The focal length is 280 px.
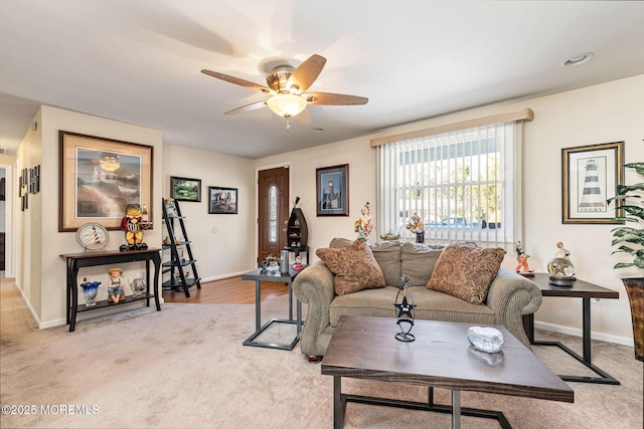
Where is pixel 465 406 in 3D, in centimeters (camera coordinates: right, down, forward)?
(87, 116, 170)

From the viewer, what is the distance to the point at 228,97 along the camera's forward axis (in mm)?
2883

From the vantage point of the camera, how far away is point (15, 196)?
5121 millimetres

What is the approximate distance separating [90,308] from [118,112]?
2.23 metres

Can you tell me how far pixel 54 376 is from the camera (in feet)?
6.71

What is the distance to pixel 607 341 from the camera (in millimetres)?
2590

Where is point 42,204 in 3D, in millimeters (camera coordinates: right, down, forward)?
(-3004, -108, 3025)

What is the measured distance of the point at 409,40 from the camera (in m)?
1.96

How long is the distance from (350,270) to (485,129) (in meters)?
2.26

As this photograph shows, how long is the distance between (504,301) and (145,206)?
13.6 ft

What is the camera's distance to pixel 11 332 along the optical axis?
9.43ft

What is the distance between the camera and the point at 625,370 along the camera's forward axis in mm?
2102

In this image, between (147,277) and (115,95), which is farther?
(147,277)

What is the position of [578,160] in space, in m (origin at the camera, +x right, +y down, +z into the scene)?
(2.48, -0.53, 2.72)

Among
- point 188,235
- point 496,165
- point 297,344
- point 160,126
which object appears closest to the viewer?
point 297,344

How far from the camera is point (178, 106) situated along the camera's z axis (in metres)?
3.11

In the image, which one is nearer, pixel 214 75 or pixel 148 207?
pixel 214 75

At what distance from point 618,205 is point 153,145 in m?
5.22

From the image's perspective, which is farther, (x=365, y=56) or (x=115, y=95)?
(x=115, y=95)

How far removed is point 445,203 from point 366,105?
1.51m

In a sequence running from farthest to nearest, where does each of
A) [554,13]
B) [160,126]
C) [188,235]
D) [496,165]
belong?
[188,235] → [160,126] → [496,165] → [554,13]

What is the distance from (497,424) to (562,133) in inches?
108

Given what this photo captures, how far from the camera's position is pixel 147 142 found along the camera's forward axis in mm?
3805
